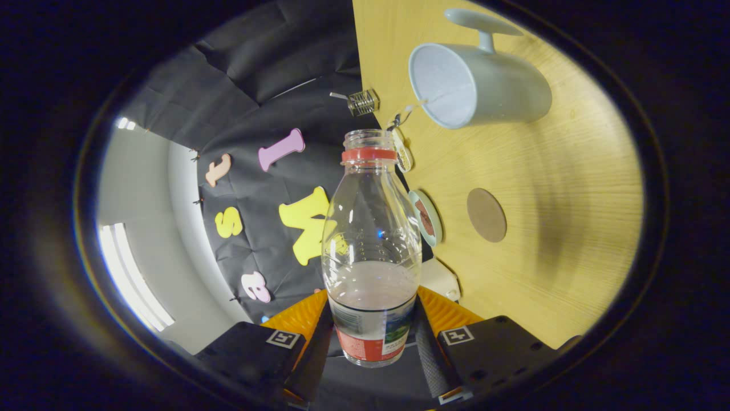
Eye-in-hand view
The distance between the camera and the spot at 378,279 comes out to 3.7 in.
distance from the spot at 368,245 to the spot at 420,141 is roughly 17.2 in
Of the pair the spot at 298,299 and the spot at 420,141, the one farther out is the spot at 298,299.
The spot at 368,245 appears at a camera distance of 3.7 in.
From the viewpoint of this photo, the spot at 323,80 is 31.6 in away.
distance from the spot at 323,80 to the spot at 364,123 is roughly 18.5 in
